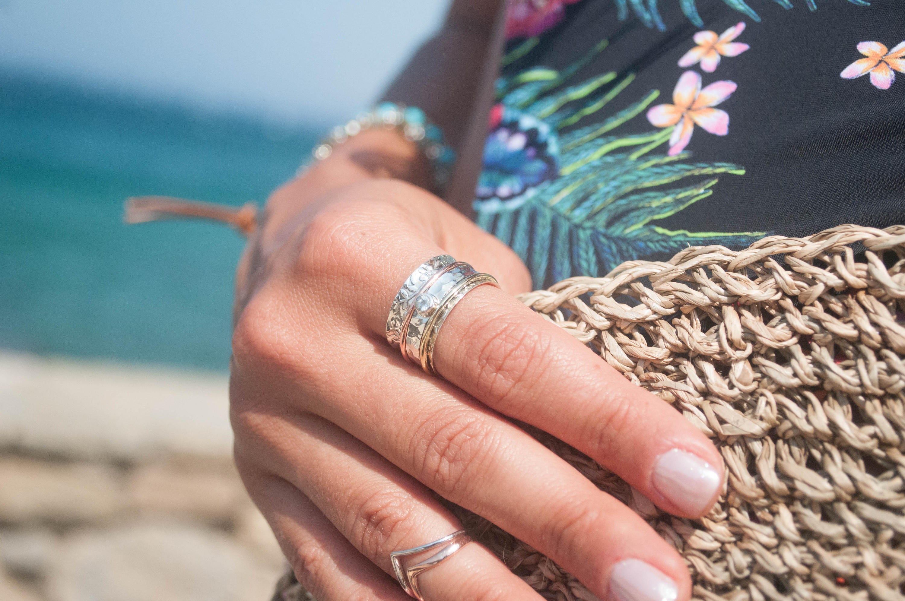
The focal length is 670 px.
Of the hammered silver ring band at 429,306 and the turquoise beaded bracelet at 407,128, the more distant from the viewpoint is the turquoise beaded bracelet.
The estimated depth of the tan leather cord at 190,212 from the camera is 0.283 m.
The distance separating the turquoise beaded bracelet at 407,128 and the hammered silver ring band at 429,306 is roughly 0.147 m.
